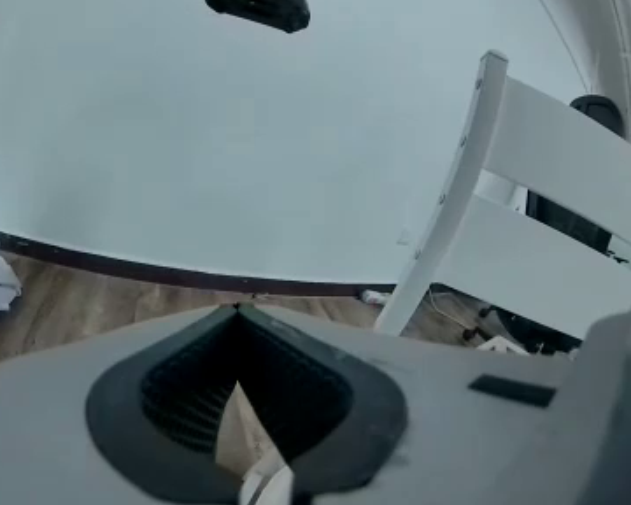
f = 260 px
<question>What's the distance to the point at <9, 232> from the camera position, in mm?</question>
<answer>527</answer>
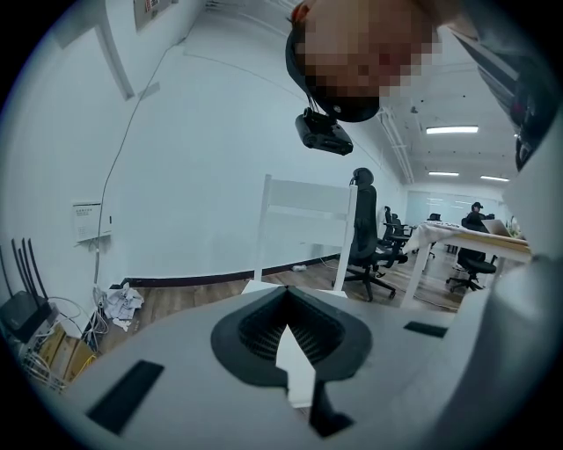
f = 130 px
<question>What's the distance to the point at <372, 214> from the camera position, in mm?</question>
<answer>919</answer>
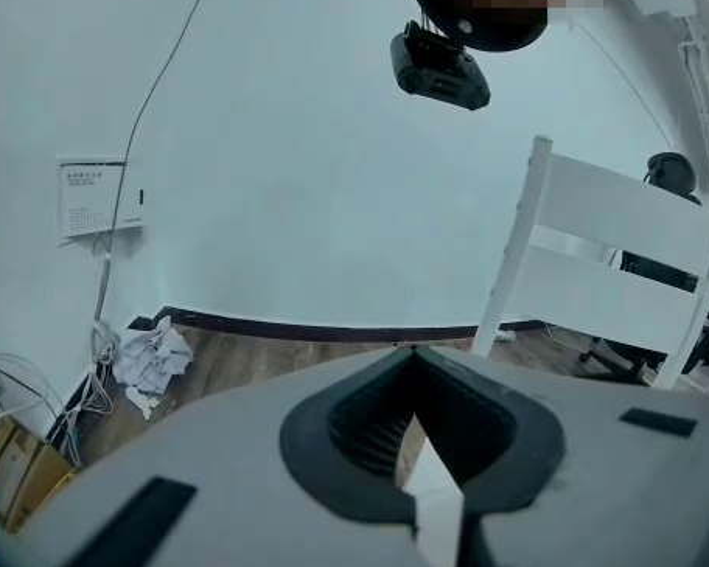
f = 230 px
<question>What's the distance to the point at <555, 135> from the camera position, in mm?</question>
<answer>763</answer>
